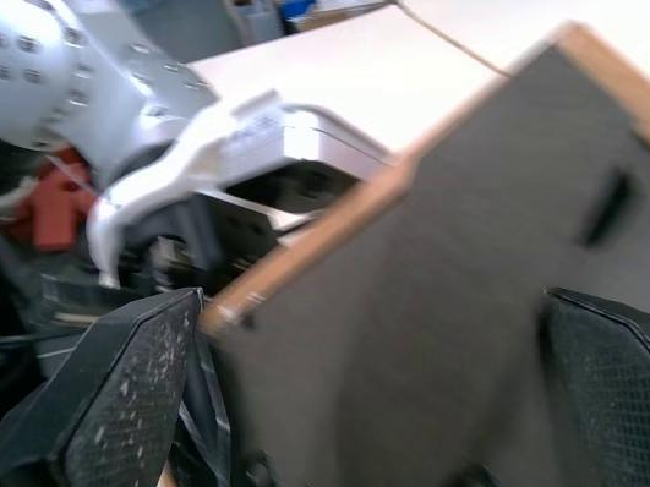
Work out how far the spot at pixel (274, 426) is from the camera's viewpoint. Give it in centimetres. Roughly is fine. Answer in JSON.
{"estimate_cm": 11}
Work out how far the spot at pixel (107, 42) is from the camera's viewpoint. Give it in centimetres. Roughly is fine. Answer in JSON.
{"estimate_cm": 18}
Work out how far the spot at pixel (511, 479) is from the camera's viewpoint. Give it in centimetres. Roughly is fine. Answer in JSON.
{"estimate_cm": 10}
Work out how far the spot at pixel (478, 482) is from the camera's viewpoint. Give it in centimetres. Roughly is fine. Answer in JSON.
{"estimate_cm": 10}
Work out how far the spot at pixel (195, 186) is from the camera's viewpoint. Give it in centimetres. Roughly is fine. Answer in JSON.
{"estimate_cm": 15}
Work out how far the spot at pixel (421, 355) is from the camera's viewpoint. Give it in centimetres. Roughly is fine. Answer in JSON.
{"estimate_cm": 10}
